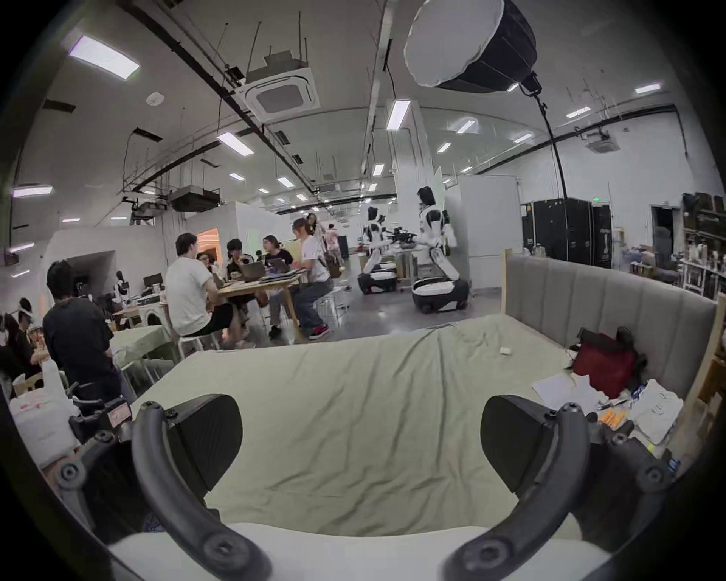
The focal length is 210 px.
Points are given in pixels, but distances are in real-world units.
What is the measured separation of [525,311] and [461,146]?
26.105ft

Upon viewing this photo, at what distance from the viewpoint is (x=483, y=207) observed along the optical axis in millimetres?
2654

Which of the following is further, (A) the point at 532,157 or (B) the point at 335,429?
(A) the point at 532,157

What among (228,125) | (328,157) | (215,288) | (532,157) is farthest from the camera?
(328,157)

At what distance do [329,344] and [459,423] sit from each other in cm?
76.2

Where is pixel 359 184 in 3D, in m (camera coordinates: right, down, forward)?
(-0.131, -4.173, 7.769)

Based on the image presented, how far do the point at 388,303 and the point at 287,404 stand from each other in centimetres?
266.0

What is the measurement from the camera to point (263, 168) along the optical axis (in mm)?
6308

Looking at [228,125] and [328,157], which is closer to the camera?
[228,125]

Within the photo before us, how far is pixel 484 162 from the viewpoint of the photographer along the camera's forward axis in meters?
6.496

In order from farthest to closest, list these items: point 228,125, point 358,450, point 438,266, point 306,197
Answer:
1. point 306,197
2. point 228,125
3. point 438,266
4. point 358,450

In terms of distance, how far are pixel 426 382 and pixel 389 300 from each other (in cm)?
267.8

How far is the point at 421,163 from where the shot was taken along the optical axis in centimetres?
519.2

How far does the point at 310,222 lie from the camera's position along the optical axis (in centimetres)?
233.2

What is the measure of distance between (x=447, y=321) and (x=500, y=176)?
7.628 ft

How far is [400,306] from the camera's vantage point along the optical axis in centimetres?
302.1

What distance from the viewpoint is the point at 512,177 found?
8.049ft

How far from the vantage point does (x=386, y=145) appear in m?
6.002

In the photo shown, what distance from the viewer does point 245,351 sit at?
1089 millimetres

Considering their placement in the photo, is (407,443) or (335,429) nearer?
(407,443)

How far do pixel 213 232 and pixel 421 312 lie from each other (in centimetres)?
708.2

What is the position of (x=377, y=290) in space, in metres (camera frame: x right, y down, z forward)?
(0.264, 0.000, 3.824)

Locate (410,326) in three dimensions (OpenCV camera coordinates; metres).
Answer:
(0.524, 0.393, 2.323)
